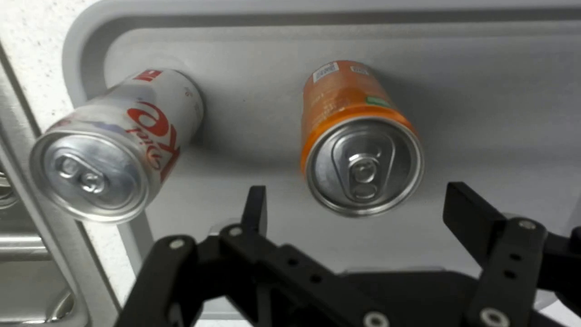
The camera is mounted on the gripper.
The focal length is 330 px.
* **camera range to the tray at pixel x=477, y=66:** 0.229 meters
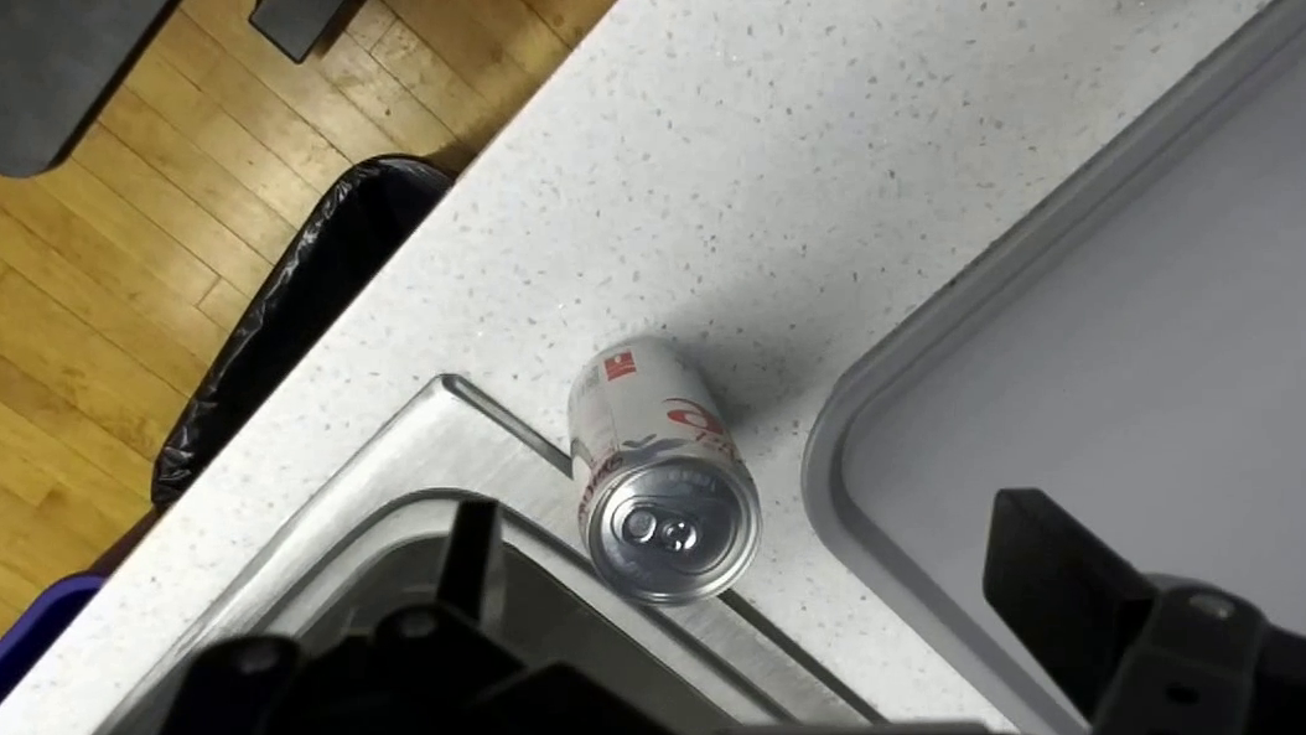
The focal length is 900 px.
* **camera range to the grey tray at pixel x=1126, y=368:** 0.370 meters
